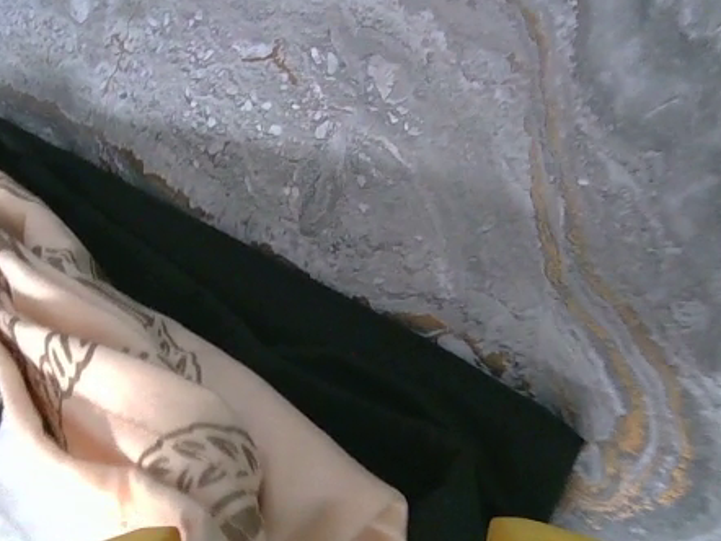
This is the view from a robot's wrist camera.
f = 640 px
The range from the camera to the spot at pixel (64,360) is five inches.
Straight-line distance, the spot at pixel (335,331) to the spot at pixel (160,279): two inches.
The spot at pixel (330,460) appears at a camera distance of four inches.
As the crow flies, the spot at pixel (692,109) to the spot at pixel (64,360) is five inches.
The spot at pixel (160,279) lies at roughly seven inches from the camera.
